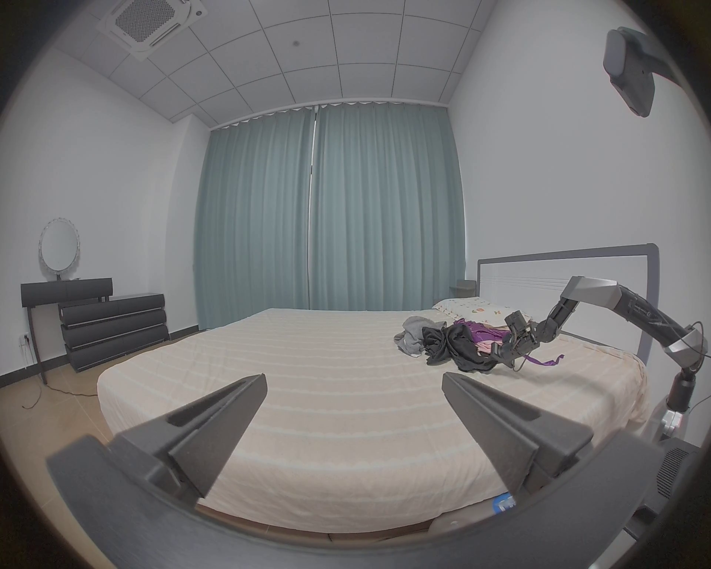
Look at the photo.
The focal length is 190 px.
What's the camera's distance to the spot at pixel (296, 245)?
Answer: Around 1.96 m.
Not the pixel distance, the real one: how far is the spot at pixel (264, 269) from the spot at pixel (384, 120)?
Answer: Around 2.25 m.
By what amount is the spot at pixel (220, 164) deeper than the spot at pixel (364, 451)?
Answer: Around 1.67 m.
Depth of the spot at pixel (184, 273) from the viewer?
Answer: Around 1.91 m.
